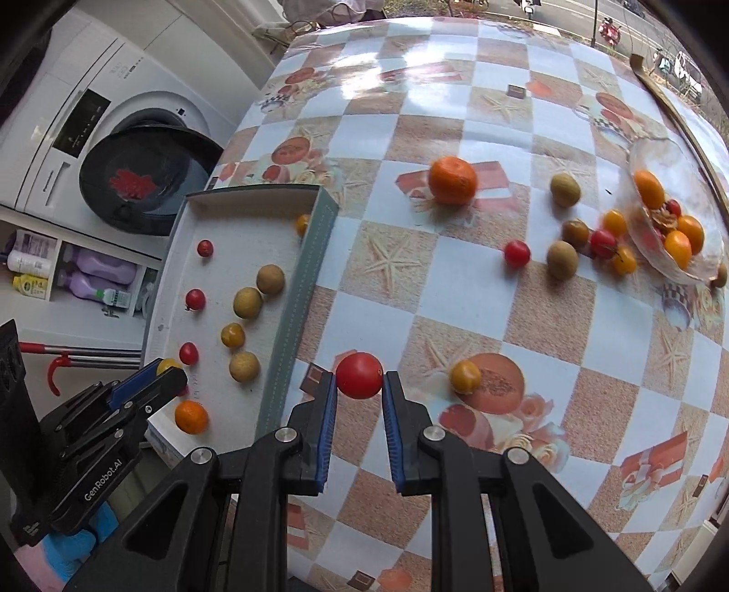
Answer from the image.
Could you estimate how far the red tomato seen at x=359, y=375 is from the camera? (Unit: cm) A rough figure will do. Around 12 cm.
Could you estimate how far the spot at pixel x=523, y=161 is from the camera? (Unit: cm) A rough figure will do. Around 18 cm.
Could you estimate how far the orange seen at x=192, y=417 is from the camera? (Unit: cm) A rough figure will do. Around 23 cm.
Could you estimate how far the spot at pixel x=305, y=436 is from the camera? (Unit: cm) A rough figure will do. Around 8 cm.
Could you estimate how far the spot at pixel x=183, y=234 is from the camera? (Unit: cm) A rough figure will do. Around 30 cm.
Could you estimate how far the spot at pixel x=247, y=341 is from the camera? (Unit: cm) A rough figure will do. Around 25 cm.
